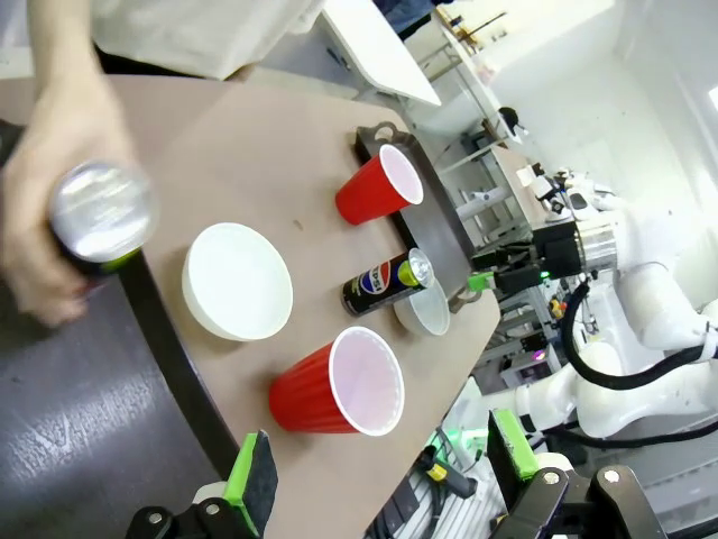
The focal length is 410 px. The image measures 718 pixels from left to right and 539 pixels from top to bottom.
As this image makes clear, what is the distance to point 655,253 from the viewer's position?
460 millimetres

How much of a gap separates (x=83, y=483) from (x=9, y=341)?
115 mm

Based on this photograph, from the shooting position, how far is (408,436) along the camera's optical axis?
20.55 inches

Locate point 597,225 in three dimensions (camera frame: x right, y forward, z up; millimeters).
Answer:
(330, 493, 70)

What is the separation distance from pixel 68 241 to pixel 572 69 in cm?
458.6

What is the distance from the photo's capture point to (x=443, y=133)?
3.931 meters

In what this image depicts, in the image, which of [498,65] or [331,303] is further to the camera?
[498,65]

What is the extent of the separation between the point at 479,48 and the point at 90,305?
3782 mm

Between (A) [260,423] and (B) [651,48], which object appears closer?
(A) [260,423]

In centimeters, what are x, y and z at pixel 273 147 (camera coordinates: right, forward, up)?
(-11.9, 54.0, 17.8)

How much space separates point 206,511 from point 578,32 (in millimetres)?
4040

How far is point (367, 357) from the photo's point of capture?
384 mm

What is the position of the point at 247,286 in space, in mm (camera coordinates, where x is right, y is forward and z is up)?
(-100, 356, -10)

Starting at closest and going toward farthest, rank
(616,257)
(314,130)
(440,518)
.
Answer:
(616,257)
(314,130)
(440,518)

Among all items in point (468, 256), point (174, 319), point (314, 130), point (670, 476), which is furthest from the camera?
point (670, 476)

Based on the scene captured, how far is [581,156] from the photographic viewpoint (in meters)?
3.708

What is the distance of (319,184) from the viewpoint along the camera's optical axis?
0.589m

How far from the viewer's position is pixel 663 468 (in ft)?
8.319

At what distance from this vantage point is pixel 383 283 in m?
0.485

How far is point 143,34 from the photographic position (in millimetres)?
395

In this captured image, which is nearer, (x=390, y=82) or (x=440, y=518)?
(x=440, y=518)

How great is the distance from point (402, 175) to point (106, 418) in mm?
477

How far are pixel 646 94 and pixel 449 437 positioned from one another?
4301 mm
